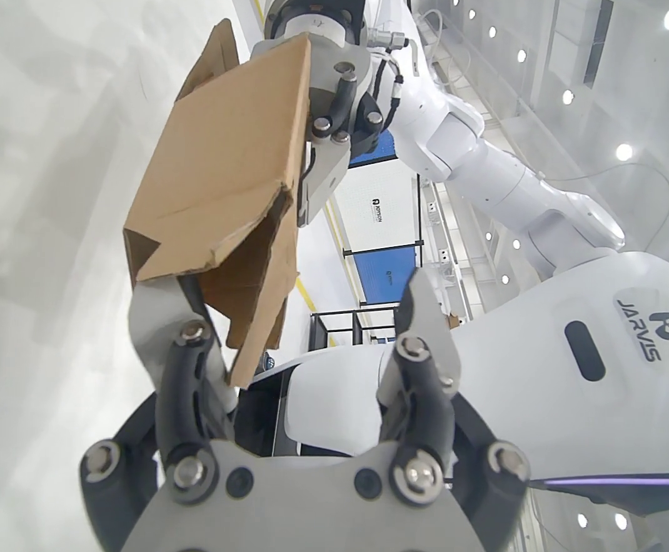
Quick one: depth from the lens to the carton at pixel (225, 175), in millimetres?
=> That's 98 mm.
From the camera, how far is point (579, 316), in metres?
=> 0.357 m from the camera.
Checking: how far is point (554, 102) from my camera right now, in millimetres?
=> It's 4406 mm away.
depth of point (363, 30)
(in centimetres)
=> The depth is 20.1 cm.
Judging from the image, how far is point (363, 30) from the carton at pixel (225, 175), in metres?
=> I get 0.179 m.
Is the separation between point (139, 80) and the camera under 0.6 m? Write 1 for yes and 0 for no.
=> 1
